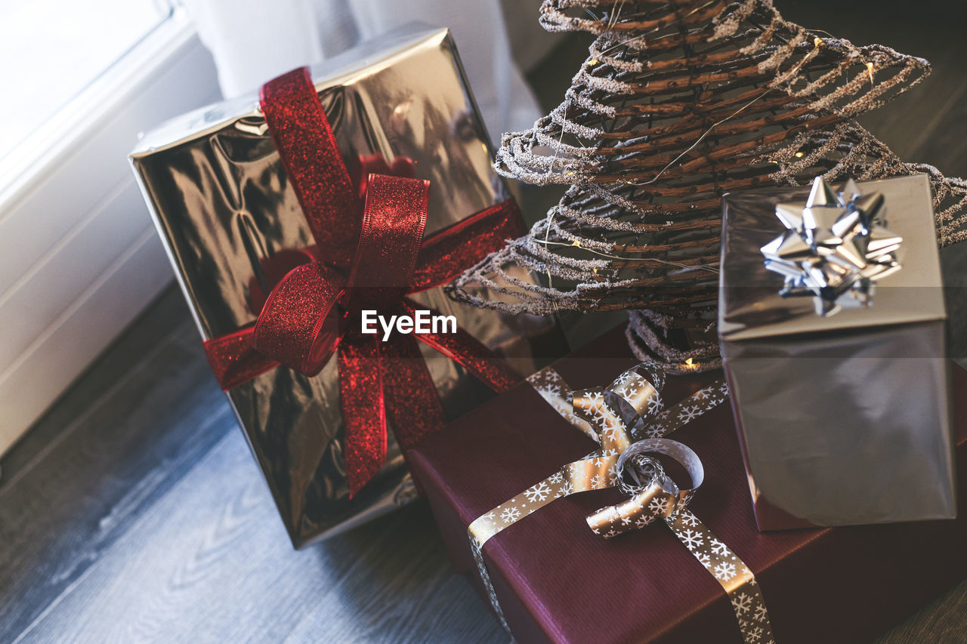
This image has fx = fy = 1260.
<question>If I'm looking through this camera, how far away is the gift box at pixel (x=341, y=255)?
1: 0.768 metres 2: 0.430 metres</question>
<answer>1</answer>
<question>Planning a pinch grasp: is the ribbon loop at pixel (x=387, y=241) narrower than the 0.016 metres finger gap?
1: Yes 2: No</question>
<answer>2</answer>
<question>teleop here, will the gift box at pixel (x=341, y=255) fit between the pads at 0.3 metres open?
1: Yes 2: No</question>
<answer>1</answer>
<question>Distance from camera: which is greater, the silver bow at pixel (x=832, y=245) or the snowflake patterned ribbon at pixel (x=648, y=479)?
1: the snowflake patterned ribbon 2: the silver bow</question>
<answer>1</answer>
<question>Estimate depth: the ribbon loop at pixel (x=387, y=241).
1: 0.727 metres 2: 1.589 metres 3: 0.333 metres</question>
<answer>1</answer>
